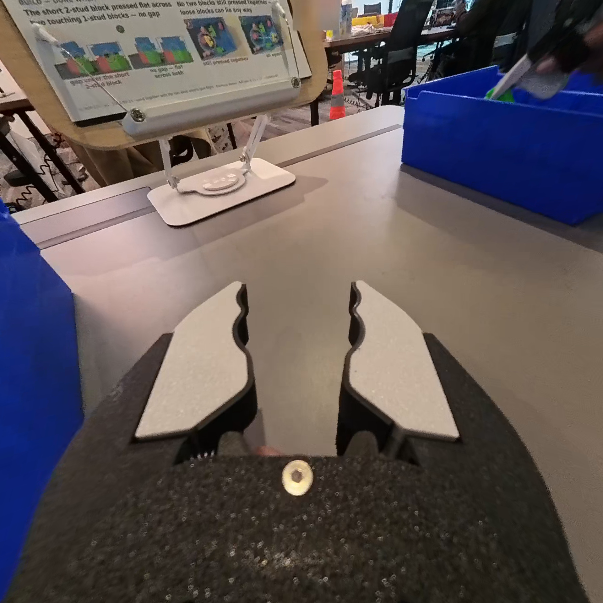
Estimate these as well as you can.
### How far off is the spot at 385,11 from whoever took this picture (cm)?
roughly 433 cm

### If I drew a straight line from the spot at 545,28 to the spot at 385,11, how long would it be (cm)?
roughly 443 cm

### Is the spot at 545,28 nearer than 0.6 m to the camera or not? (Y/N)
N

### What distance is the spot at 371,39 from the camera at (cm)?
roughly 211 cm

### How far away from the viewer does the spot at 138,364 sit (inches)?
roughly 3 in

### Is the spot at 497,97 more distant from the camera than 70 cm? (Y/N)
N

